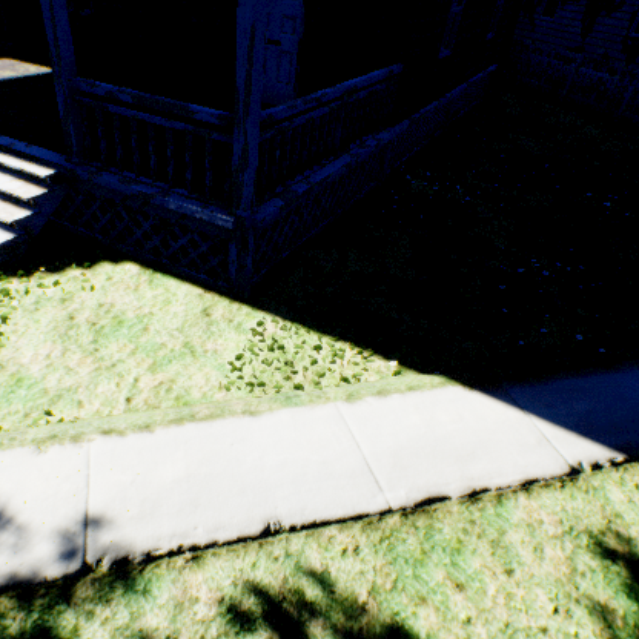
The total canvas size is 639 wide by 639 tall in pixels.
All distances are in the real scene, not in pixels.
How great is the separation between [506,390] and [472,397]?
407mm

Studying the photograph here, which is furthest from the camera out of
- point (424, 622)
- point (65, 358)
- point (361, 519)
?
point (65, 358)

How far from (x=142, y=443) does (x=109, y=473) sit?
1.22 ft

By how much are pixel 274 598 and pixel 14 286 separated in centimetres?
477

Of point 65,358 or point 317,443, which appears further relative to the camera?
point 65,358

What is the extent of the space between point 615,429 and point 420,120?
8371mm

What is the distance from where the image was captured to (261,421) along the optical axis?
14.2ft

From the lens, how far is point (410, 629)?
3.09 m

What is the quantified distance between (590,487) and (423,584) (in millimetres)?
1854

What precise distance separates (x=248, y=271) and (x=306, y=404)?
6.69 feet

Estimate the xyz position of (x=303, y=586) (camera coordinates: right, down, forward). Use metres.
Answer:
(-0.12, 1.79, 3.18)

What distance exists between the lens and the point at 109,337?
16.7 ft

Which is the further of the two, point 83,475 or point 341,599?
point 83,475

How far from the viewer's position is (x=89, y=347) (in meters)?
4.91

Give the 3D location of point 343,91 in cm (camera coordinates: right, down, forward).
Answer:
(28, -300, 680)

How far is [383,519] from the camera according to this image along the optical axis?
12.1 ft

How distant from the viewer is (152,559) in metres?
3.15

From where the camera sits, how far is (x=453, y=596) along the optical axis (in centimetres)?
331

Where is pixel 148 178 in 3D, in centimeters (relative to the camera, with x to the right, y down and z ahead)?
(-210, -169, 589)

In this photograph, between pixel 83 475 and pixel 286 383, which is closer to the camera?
pixel 83 475

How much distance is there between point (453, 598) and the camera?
3302 millimetres

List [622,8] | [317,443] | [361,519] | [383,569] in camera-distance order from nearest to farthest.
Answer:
[383,569] → [361,519] → [317,443] → [622,8]

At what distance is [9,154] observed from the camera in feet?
20.9
